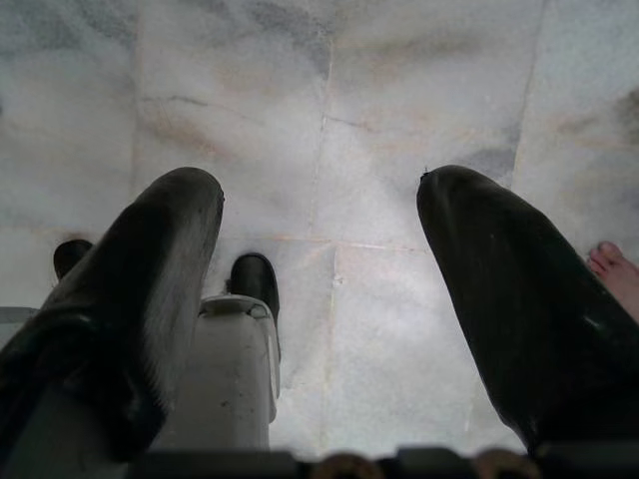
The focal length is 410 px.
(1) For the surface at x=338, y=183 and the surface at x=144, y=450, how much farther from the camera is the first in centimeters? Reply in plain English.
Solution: The surface at x=338, y=183 is 54.9 centimetres farther back.
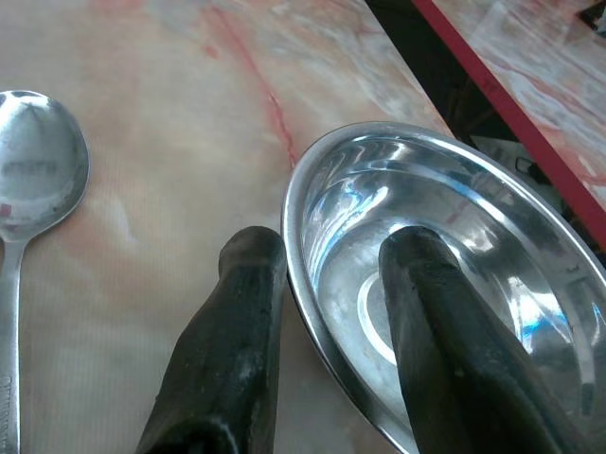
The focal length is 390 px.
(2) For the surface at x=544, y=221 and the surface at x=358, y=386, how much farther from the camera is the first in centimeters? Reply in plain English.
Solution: The surface at x=544, y=221 is 7.4 centimetres farther back.
